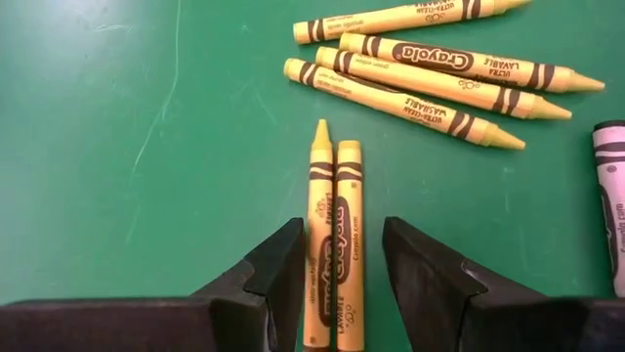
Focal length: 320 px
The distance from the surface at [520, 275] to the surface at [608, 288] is 2.4 cm.
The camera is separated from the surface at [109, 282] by 13.3 cm.
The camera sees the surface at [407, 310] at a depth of 8.6 cm.
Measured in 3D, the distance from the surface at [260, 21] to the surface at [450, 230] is 12.4 cm.
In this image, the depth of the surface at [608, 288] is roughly 9.7 cm.
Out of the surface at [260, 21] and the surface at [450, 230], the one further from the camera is the surface at [260, 21].
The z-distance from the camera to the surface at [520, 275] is 10.3 cm.
